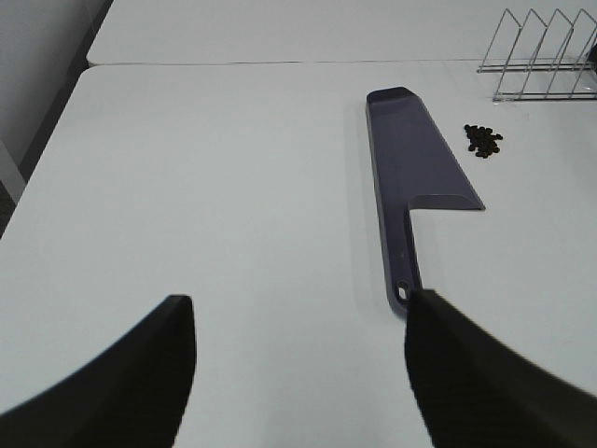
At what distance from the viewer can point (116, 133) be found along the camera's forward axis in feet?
1.74

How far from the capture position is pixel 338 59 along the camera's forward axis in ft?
2.08

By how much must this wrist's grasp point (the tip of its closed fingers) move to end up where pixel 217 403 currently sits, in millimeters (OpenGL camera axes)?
(-56, -110, -209)

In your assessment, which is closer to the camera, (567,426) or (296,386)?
(567,426)

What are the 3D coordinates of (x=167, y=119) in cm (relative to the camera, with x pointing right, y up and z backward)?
(-15.3, 9.9, -54.6)

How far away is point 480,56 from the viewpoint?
0.64 metres

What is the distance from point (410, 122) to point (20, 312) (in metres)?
0.43

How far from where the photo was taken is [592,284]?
39.8 cm

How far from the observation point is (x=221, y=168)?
1.615 feet

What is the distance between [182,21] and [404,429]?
62.8 cm

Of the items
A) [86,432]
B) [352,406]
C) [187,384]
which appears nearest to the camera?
[86,432]

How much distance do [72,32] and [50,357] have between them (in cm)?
57.2

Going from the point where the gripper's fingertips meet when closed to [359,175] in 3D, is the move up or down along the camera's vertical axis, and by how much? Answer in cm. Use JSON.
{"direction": "up", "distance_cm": 6.2}

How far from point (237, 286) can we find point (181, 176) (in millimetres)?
150

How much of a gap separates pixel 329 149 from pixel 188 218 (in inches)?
6.81

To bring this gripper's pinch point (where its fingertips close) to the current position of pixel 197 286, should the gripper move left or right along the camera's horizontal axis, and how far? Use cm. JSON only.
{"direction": "left", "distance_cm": 8.5}

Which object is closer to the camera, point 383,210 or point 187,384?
point 187,384

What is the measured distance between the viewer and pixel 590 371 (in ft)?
1.14

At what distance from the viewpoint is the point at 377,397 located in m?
0.33

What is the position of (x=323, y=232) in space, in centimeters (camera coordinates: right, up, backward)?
(2.5, -2.8, -43.6)

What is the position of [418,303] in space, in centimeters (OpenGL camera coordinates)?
(2.9, -2.4, -11.1)

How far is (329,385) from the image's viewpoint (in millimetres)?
338

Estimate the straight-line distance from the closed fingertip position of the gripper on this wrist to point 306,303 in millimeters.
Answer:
268

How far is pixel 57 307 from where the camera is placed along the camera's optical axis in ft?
1.25

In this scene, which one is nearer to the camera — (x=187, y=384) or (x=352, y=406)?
(x=187, y=384)

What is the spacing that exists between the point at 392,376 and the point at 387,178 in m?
0.20

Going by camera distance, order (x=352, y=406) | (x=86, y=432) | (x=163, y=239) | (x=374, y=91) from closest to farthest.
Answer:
1. (x=86, y=432)
2. (x=352, y=406)
3. (x=163, y=239)
4. (x=374, y=91)
